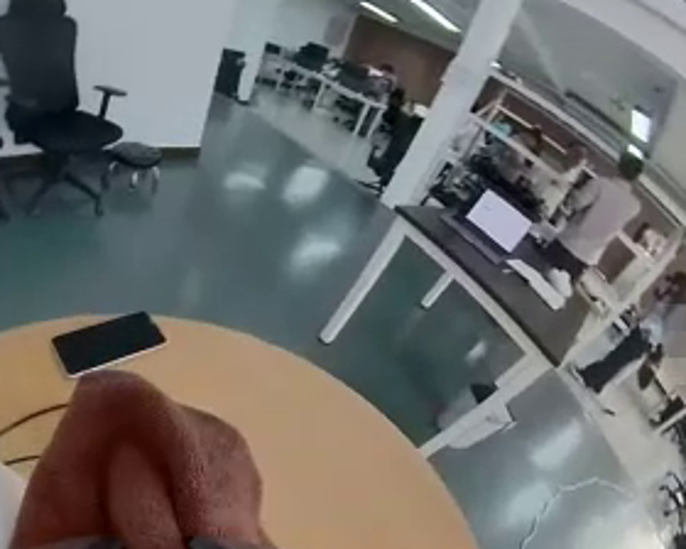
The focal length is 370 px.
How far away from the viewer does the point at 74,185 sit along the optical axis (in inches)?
68.55

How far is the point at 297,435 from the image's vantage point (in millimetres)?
509

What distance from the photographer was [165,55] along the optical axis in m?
2.257

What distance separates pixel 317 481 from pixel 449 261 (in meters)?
1.142

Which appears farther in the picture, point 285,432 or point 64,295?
point 64,295

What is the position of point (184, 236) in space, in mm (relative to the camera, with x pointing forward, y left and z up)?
(2006, 867, 245)

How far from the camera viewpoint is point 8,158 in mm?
1671

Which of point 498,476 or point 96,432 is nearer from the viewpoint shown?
point 96,432

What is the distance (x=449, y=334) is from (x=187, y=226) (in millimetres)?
1862

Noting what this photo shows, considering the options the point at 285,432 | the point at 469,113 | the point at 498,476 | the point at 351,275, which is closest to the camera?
the point at 285,432

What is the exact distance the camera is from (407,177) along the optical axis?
3.836 meters

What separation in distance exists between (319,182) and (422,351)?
201.8 cm

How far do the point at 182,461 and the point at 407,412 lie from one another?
1.908m

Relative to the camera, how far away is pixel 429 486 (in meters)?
0.576

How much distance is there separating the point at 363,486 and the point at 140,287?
4.668 feet

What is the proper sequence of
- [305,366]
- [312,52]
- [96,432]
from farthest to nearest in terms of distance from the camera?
[312,52], [305,366], [96,432]

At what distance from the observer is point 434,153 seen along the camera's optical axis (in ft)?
11.859

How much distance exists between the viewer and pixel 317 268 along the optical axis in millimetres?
2426

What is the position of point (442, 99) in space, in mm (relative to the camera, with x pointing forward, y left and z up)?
(3466, -937, 1517)

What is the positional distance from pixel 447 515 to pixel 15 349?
0.710m

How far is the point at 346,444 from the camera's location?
0.546m

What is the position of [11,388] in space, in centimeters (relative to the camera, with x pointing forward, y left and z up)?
(31.2, 40.0, -13.0)
